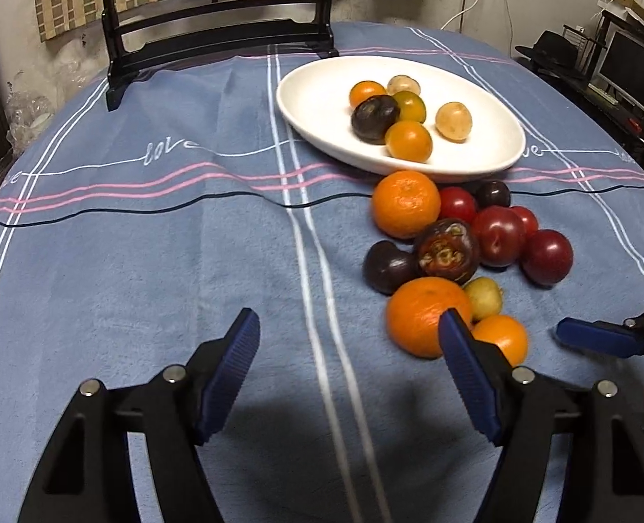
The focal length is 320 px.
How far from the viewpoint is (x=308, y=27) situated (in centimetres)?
39.1

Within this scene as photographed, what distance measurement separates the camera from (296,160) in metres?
0.25

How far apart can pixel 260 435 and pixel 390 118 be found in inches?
9.64

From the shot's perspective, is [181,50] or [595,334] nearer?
[595,334]

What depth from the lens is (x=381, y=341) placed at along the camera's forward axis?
16.4cm

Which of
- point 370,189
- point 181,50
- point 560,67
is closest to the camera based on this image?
point 370,189

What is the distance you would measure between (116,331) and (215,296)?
0.228 ft

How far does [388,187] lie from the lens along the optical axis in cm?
19.1

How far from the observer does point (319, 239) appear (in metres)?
0.21

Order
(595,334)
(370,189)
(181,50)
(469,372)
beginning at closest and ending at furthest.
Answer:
(469,372)
(595,334)
(370,189)
(181,50)

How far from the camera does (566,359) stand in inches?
5.78

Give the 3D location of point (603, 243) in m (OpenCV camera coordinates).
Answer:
(0.257, -0.008, 0.202)

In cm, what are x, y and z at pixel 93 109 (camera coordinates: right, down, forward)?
(-33.8, -20.5, 32.3)

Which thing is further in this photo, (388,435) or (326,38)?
(326,38)

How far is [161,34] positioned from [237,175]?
3.387 ft

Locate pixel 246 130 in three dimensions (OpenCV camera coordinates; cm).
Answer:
(-7.6, -12.5, 28.1)

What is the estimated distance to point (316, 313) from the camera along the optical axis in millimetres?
174

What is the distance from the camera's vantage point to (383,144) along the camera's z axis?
26.0cm

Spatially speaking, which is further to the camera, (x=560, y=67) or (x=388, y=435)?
(x=560, y=67)

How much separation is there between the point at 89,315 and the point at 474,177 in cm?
29.0

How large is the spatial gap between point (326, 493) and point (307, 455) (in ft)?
0.07

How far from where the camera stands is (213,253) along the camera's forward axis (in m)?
0.19

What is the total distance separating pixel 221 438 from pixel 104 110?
17.10 inches
